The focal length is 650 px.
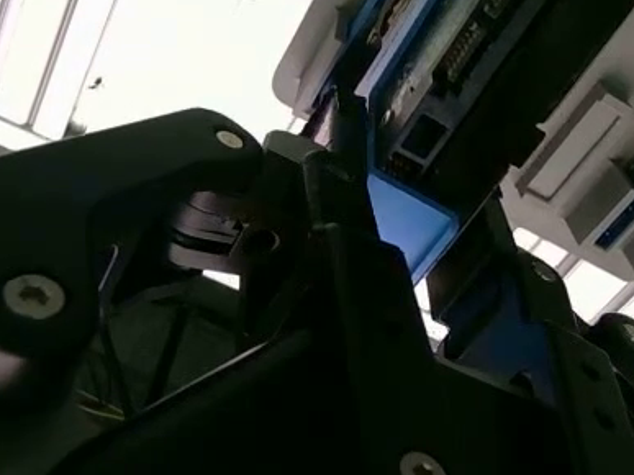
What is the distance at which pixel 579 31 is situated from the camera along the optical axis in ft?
0.356

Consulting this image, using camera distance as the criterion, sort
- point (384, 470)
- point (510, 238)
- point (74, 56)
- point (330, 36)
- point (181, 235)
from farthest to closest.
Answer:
point (74, 56), point (330, 36), point (510, 238), point (181, 235), point (384, 470)

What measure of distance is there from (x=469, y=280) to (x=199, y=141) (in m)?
0.060

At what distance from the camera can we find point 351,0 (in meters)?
0.251

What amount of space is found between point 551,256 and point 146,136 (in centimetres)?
26.6

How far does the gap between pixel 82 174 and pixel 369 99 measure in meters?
0.081

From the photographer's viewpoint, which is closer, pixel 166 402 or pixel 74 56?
pixel 166 402

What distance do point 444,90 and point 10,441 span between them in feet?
0.294

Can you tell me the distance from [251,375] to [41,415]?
0.87 inches

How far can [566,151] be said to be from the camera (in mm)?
271

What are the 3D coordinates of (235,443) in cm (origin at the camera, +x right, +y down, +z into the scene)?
(-0.8, 2.1, 6.9)

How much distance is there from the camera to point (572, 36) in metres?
0.109

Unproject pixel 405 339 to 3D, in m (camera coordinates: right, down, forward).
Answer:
(0.011, 0.013, 0.081)

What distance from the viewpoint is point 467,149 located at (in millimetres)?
123

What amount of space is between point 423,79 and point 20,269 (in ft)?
0.269

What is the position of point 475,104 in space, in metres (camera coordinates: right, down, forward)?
(0.030, -0.025, 0.119)

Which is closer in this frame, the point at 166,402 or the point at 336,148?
the point at 166,402

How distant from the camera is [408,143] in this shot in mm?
124

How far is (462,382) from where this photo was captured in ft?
0.289

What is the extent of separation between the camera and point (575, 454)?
0.254 ft

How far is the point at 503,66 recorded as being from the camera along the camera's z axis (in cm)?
11.4

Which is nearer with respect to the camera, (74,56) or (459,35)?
(459,35)

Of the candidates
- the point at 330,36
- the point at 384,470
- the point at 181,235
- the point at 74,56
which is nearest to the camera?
the point at 384,470
